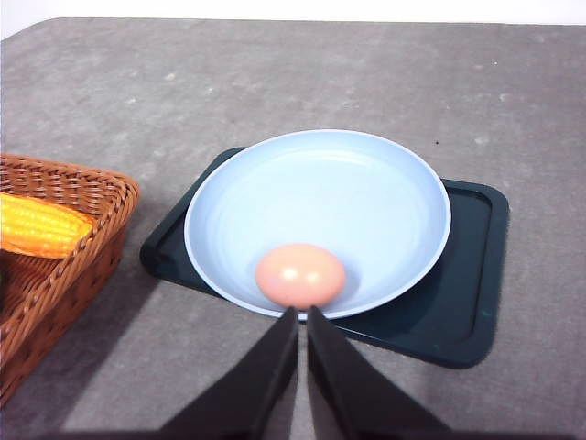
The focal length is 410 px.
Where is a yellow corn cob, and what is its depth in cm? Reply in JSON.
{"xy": [41, 225], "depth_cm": 30.7}
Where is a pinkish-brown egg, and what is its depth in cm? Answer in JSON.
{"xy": [300, 275], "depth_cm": 25.5}
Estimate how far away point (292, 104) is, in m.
0.484
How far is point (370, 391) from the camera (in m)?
0.076
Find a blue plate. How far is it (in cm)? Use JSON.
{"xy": [348, 192], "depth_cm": 35.3}
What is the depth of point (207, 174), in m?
0.396
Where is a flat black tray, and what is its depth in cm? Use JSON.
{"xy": [467, 312], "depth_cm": 26.9}
